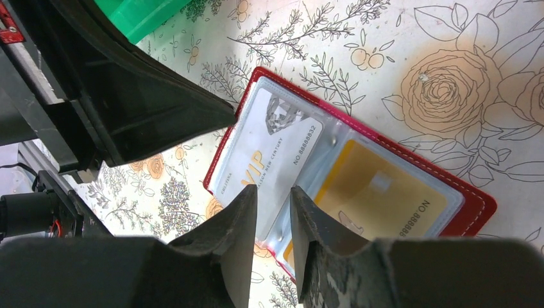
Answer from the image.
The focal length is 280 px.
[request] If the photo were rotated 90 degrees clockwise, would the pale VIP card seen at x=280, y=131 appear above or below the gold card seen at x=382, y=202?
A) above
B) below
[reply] A
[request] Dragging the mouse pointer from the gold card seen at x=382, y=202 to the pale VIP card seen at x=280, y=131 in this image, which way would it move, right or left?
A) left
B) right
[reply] A
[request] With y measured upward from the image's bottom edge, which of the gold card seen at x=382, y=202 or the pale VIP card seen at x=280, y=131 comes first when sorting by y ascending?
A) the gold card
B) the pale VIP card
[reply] A
